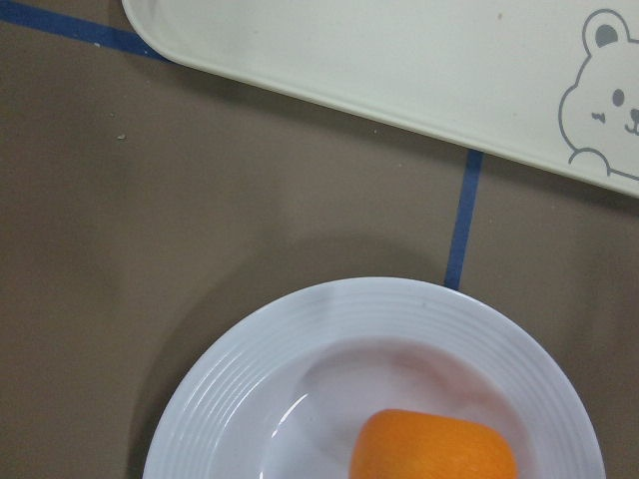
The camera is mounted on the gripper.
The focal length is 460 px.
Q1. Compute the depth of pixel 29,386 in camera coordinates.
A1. 224 millimeters

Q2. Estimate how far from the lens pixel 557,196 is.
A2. 286 millimeters

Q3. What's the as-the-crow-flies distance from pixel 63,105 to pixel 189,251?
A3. 92 millimeters

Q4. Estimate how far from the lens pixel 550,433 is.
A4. 254 millimeters

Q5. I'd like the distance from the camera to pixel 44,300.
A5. 225 millimeters

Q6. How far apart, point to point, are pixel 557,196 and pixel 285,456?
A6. 220 millimeters

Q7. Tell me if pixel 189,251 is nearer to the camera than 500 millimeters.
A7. yes

